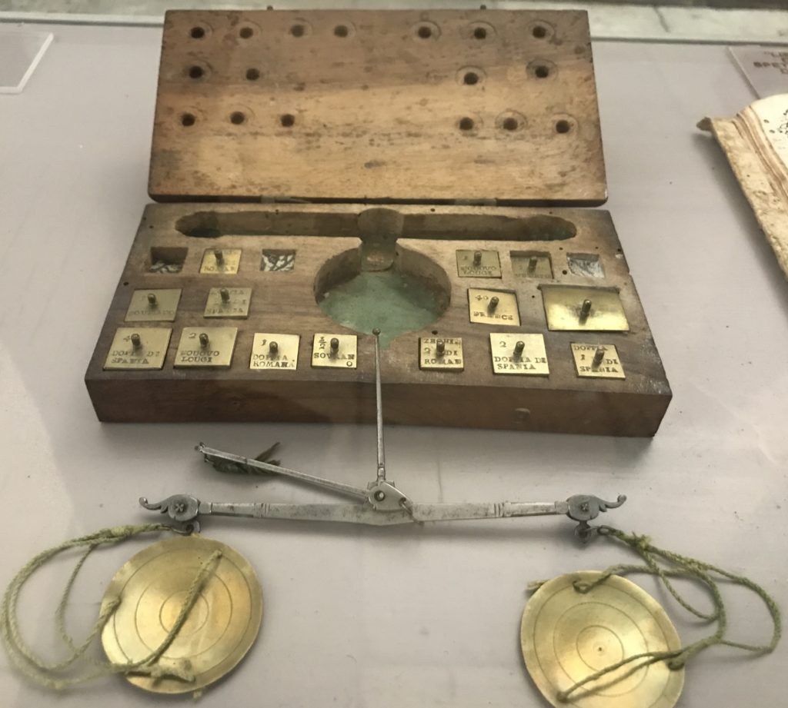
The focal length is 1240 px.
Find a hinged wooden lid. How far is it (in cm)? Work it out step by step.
Pixel: (379, 108)
Edge pixels: (158, 104), (596, 111)
Apparent size = √((596 − 158)² + (111 − 104)²) = 438 px
Real size ≈ 18.8 cm
Depth = focal length × real size ÷ apparent size = 1240 × 18.8 ÷ 438 = 53.2 cm
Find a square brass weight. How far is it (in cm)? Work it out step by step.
Pixel: (583, 309)
Edge pixels: (545, 302), (626, 315)
Apparent size = √((626 − 545)² + (315 − 302)²) = 82 px
Real size ≈ 3.1 cm
Depth = focal length × real size ÷ apparent size = 1240 × 3.1 ÷ 82 = 46.9 cm
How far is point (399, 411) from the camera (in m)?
0.461
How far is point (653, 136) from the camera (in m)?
0.615
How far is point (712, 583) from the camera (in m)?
0.427
